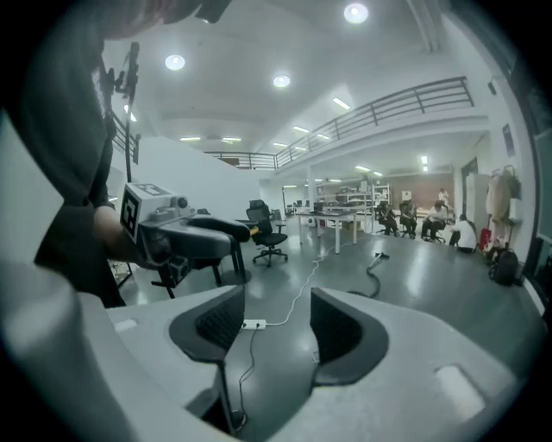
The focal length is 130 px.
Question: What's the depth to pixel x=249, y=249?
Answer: 3.190 m

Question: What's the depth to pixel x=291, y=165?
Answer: 5.632 m

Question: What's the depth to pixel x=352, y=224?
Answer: 3.789 m

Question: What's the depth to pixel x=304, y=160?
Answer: 4.883 m

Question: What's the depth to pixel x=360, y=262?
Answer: 1.910 m

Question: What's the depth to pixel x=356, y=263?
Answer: 1.883 m

